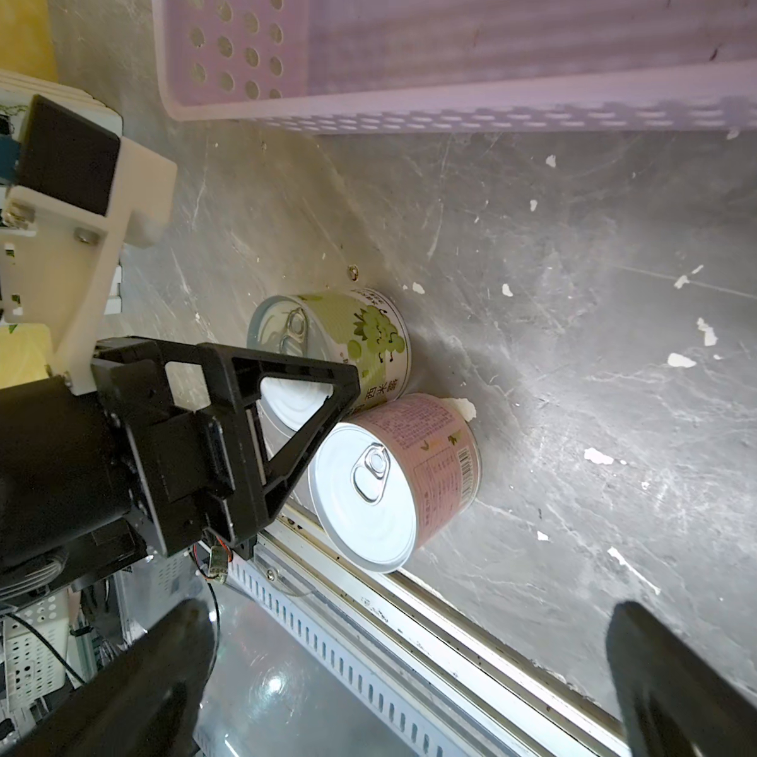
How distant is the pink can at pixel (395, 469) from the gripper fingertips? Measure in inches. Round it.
about 4 inches
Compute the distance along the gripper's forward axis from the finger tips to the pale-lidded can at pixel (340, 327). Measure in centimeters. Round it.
about 15 centimeters
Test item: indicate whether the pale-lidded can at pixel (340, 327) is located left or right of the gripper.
left
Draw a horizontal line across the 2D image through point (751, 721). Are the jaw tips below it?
no
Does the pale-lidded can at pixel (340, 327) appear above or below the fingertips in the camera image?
above
